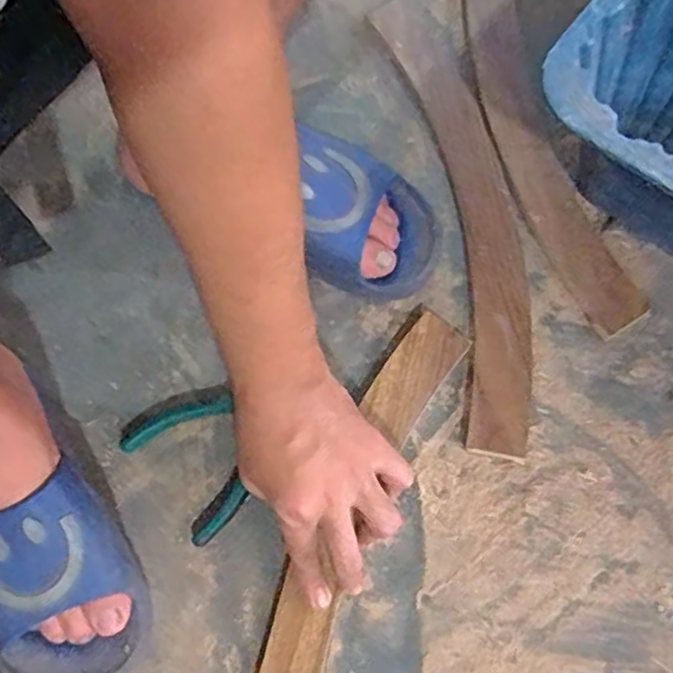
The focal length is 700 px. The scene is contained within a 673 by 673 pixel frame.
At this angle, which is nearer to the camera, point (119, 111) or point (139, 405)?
point (119, 111)

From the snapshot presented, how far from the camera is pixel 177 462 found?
55.1 cm

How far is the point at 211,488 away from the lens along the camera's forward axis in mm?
542

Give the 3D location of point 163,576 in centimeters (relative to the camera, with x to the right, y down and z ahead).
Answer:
(-13.0, 18.3, 52.2)

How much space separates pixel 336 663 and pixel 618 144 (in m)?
0.409

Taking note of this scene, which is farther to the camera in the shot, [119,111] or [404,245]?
[404,245]

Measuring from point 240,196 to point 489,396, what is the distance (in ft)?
0.945

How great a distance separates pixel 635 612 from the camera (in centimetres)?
49.2

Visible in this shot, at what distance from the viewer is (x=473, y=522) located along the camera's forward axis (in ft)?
1.711

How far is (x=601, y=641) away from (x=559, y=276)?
285 millimetres

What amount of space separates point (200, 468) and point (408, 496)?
0.165m

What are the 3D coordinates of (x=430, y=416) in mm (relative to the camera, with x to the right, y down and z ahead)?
(76, 65, 552)

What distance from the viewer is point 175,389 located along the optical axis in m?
0.574

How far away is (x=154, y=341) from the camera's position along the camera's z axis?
1.930 feet

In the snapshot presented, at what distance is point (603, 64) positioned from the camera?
0.548 meters

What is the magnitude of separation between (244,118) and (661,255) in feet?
1.350

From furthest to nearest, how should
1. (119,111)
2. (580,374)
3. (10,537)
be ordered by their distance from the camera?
(580,374), (10,537), (119,111)

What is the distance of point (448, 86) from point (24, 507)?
496 mm

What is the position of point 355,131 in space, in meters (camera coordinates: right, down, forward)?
(0.018, -0.185, 0.643)

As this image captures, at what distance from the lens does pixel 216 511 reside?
1.737 ft

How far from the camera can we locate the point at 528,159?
61.1 cm

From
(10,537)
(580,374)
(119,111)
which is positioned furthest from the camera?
(580,374)

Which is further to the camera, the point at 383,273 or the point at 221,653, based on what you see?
the point at 383,273
